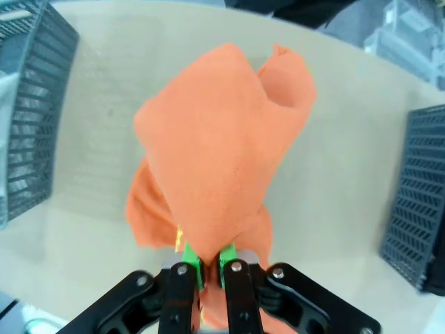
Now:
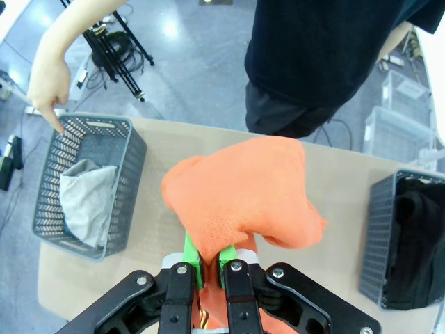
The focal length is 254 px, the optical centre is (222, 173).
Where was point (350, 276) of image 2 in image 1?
[371, 235]
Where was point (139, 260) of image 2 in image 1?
[72, 211]
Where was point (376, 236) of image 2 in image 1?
[416, 186]
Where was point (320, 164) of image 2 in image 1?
[345, 69]
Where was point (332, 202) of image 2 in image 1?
[360, 127]
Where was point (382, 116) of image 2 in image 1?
[383, 40]
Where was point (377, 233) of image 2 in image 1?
[418, 181]
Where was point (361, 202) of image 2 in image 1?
[395, 133]
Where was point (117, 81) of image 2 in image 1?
out of view
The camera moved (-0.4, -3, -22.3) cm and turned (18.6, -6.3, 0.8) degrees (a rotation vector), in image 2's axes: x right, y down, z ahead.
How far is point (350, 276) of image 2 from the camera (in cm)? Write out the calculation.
In image 1: (371, 235)
Lens distortion: too large to triangulate
Estimated depth ≈ 52.1 cm
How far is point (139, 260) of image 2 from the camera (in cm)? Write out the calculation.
In image 1: (72, 211)
Lens distortion: too large to triangulate
Estimated depth ≈ 55.9 cm
